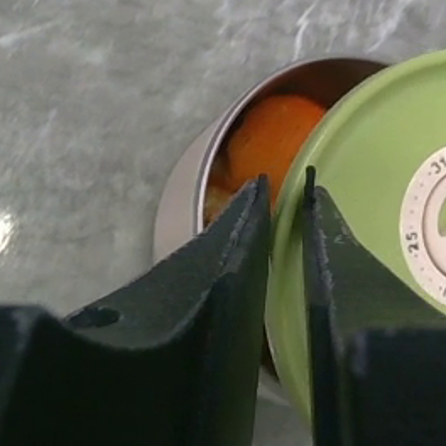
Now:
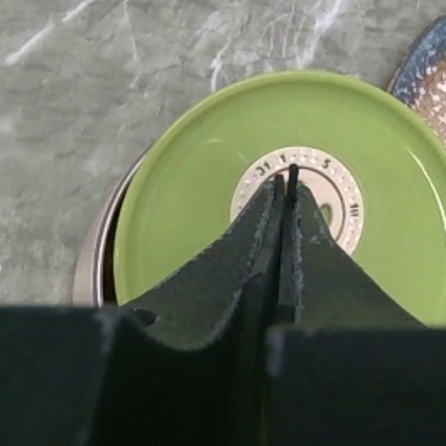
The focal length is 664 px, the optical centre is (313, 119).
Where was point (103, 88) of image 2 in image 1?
[193, 32]
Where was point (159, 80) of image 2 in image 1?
[247, 30]
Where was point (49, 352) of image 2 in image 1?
on the gripper
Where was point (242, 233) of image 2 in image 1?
on the gripper
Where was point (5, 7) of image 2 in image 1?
out of view
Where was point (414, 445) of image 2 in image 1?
on the gripper
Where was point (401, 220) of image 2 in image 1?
out of view
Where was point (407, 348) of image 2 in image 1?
on the gripper
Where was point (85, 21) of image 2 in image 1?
out of view
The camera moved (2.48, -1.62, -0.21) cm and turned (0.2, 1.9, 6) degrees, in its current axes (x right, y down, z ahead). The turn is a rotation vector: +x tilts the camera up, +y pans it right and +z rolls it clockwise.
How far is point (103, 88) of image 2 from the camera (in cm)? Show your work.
Same point in image 1: (193, 32)
Lens distortion: small
Without the rotation = (193, 32) rotated by (-0.2, -1.9, -6) degrees = (162, 48)
Disparity in x = 162 - 103 = 59 px
Pixels from centre = 162 - 313 = -151 px
Depth = (focal length * move right - pixels from centre * move ahead) / disparity = (664 * 2.48 - (-151) * (-0.21)) / 59 = (1646.72 - 31.71) / 59 = 1615.01 / 59 = 27.4 cm
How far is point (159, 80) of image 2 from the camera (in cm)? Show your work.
Same point in image 1: (247, 30)
Lens distortion: small
Without the rotation = (247, 30) rotated by (-0.2, -1.9, -6) degrees = (216, 41)
Disparity in x = 216 - 159 = 57 px
Pixels from centre = 216 - 313 = -97 px
Depth = (focal length * move right - pixels from centre * move ahead) / disparity = (664 * 2.48 - (-97) * (-0.21)) / 57 = (1646.72 - 20.37) / 57 = 1626.35 / 57 = 28.5 cm
